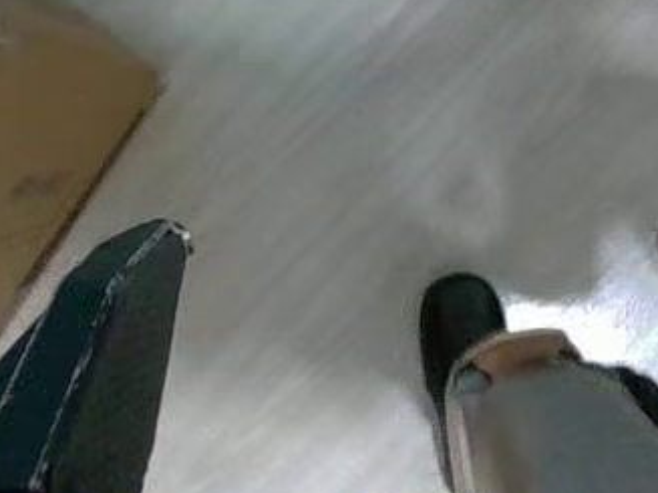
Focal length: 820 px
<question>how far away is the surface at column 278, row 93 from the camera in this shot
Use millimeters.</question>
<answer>around 670mm</answer>
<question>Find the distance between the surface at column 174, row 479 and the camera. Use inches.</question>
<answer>around 27.6in</answer>
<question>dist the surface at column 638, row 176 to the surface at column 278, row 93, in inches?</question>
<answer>around 12.0in</answer>
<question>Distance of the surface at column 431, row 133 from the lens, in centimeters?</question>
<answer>around 66.9cm</answer>
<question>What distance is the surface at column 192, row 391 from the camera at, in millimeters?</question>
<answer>around 694mm</answer>
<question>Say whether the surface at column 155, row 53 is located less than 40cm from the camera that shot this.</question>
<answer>no</answer>
